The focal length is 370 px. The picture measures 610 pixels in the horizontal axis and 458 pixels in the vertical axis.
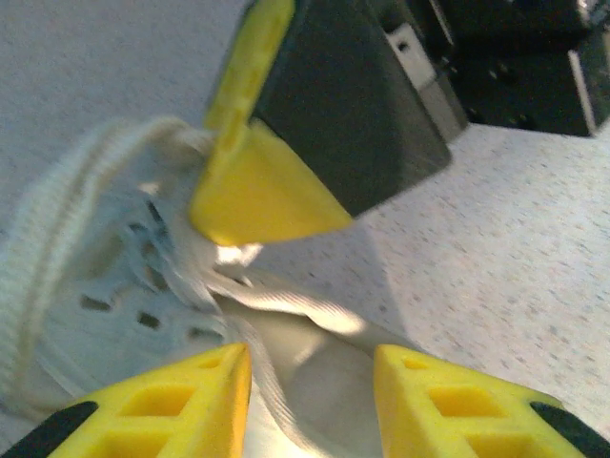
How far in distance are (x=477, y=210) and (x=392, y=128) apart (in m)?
0.220

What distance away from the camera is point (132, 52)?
0.330 m

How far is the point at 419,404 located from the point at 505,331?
199mm

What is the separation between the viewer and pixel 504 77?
0.088m

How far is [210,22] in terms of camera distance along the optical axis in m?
0.369

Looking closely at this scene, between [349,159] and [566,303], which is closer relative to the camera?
[349,159]

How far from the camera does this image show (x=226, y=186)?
8.7 centimetres

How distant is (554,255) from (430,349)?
0.126 m

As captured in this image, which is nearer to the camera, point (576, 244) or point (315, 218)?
point (315, 218)

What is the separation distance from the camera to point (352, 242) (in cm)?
25.0

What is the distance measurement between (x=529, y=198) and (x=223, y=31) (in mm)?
317

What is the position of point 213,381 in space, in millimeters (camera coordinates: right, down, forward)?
(-17, 29, 70)

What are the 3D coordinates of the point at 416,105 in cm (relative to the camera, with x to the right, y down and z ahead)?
(2.6, -2.9, 8.8)

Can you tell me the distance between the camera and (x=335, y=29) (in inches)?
2.91

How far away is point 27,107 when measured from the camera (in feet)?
0.926

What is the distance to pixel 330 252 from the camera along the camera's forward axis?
0.245m

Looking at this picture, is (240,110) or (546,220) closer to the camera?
(240,110)

